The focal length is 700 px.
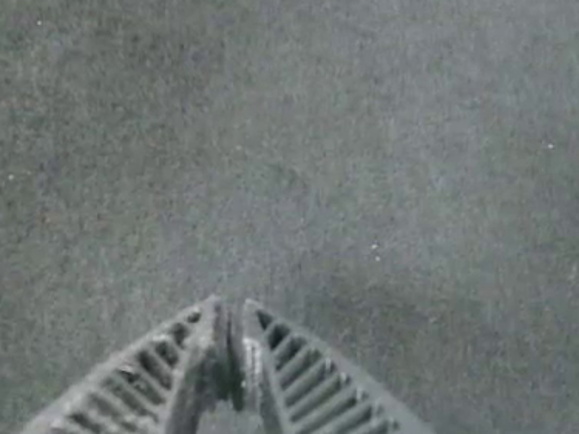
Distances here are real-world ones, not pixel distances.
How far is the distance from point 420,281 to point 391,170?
2.9cm

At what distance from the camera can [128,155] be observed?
0.17m

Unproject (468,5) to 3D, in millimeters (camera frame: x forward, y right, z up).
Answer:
(196, 49, 58)

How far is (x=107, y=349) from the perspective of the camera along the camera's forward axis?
154 millimetres

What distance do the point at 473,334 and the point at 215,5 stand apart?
107 mm

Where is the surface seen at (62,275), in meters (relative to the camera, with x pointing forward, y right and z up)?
(0.159, -0.052, -0.013)

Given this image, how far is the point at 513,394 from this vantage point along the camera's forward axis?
16.2cm

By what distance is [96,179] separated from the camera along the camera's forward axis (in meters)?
0.17

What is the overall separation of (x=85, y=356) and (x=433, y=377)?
0.257 ft

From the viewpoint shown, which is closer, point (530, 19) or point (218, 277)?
point (218, 277)

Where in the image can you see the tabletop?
[406, 51]

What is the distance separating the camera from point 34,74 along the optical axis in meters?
0.17

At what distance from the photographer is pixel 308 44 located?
18.6 cm

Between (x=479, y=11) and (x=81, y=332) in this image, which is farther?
(x=479, y=11)

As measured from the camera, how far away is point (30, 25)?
0.18 metres

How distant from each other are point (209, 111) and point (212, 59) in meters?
0.01

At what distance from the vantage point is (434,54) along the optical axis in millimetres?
189
